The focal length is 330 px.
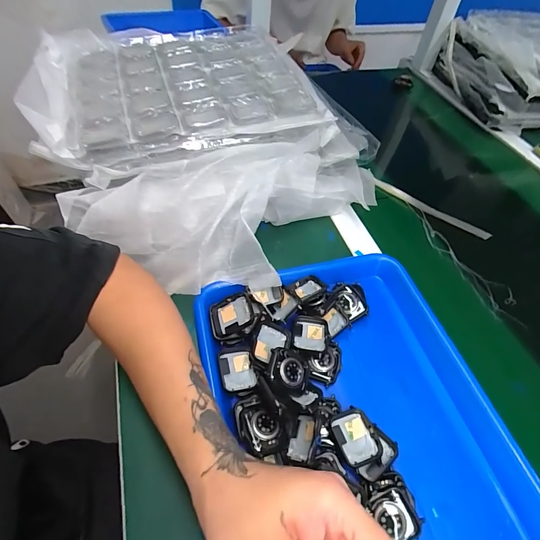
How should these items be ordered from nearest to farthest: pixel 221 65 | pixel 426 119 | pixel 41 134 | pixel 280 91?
1. pixel 41 134
2. pixel 280 91
3. pixel 221 65
4. pixel 426 119

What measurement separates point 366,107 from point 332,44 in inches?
19.70

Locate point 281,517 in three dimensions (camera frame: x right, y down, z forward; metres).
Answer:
(0.006, 0.128, 0.169)

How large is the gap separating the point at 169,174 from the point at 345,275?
0.770ft

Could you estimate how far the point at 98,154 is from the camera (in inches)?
13.73

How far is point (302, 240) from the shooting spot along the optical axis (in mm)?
450

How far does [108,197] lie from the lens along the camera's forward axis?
354 millimetres

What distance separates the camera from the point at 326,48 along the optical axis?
1179 mm

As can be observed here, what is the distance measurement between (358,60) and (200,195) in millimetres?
881

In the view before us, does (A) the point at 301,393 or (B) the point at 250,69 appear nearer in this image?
(A) the point at 301,393

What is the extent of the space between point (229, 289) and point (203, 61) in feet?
1.16

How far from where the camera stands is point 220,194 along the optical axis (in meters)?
0.37

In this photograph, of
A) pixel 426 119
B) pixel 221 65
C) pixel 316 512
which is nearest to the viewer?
pixel 316 512

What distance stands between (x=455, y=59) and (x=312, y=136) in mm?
584

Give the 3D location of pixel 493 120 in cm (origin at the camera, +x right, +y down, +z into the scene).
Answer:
(44.5, -29.9, 65.5)

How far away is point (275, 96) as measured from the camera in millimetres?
410

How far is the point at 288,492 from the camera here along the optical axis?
175 millimetres

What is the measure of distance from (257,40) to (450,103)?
54.6 centimetres

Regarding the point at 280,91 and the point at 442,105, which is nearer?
the point at 280,91

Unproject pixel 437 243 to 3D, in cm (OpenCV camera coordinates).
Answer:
(24.1, -3.8, 47.3)

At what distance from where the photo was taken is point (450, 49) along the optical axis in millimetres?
732

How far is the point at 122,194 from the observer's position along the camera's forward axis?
357mm

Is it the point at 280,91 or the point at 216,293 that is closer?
the point at 216,293
